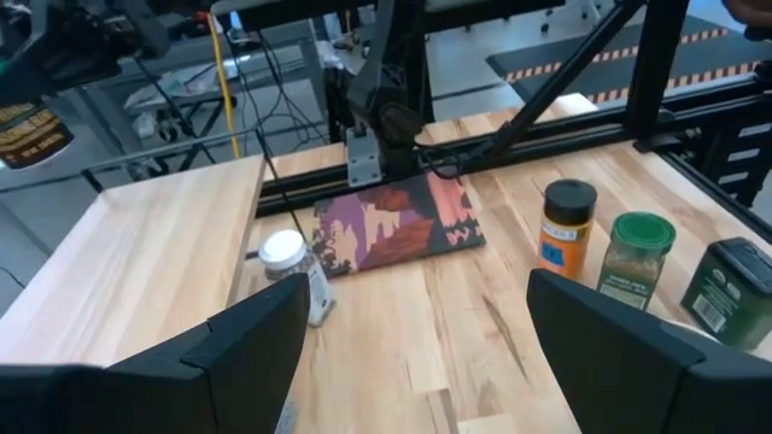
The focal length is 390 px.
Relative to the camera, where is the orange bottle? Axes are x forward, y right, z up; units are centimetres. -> (35.6, 16.5, 2.5)
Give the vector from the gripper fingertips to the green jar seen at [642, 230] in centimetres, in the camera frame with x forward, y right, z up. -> (20.5, 19.5, 1.1)
